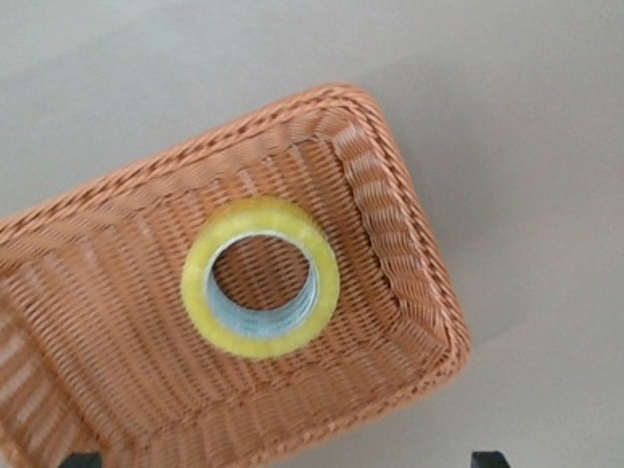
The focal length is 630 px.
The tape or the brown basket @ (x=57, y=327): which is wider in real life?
The brown basket.

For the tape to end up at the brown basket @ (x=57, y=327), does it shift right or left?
Left.

